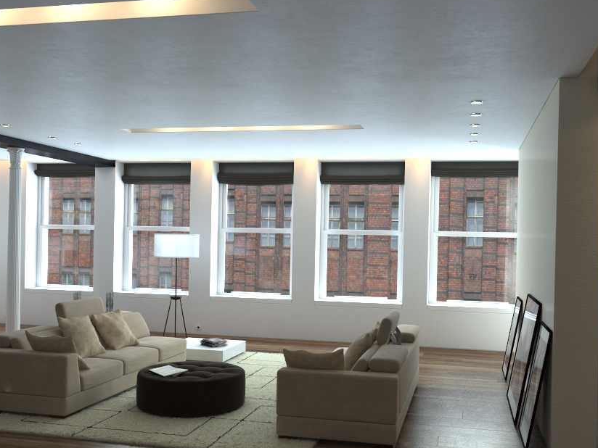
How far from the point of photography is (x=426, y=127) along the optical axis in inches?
290

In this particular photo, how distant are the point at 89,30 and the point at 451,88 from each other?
2.92 meters

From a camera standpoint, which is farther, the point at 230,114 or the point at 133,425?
the point at 230,114

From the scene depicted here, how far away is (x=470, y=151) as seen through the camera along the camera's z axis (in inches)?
364

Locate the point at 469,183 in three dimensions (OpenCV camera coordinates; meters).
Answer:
(2.77, -0.67, 10.38)

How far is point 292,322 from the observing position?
35.1ft

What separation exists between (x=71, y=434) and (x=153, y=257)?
21.4 ft

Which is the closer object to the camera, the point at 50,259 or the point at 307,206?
the point at 307,206

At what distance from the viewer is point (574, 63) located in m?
4.63

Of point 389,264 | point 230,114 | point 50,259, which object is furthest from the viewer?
point 50,259

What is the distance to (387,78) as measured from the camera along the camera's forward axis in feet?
17.2

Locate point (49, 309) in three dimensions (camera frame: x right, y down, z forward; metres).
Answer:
(-4.52, 1.57, 11.85)

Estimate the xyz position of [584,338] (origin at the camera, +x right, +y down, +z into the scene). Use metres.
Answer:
(2.23, 0.90, 4.92)

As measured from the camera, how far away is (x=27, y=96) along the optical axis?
635 cm

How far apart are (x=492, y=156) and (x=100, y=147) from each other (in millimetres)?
5916

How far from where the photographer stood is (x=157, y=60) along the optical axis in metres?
4.92

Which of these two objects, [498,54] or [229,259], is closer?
[498,54]

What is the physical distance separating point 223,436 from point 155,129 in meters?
4.34

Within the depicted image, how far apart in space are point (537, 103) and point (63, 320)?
17.1ft

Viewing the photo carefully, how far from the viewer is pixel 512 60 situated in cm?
461

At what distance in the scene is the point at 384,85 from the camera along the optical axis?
5.48 metres

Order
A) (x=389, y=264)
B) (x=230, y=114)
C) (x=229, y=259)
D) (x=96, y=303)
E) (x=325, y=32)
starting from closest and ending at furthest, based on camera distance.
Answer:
(x=325, y=32) < (x=230, y=114) < (x=96, y=303) < (x=389, y=264) < (x=229, y=259)

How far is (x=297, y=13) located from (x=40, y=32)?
1.76m
